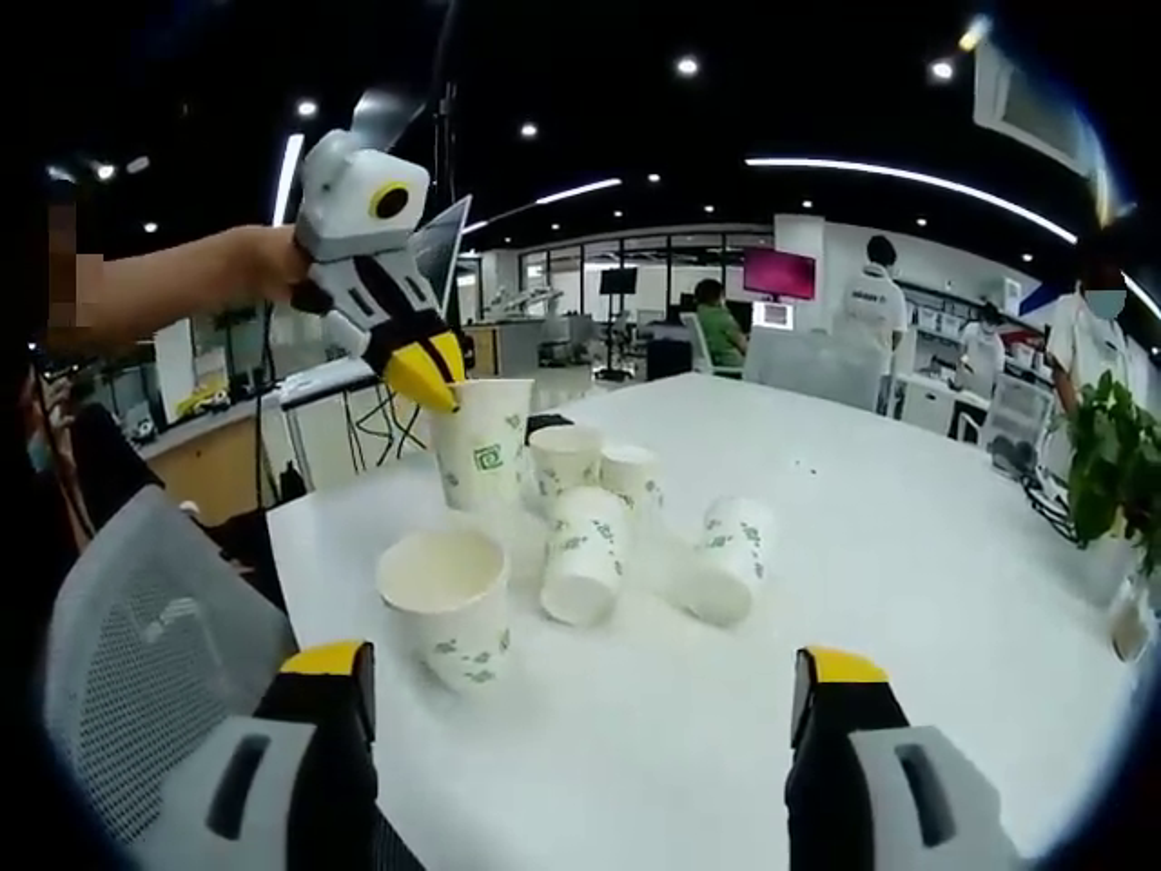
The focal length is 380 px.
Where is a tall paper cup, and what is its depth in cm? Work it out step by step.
Location: (566, 452)
Edge pixels: (535, 467), (599, 453)
Span in pixels = √((599 − 535)² + (467 − 453)²) = 66 px
Actual span ≈ 6.2 cm
Depth = focal length × actual span / span in pixels = 380 × 6.2 / 66 = 35.7 cm
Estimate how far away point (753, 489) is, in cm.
45.0
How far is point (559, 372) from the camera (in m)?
4.847
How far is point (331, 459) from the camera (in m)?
2.279
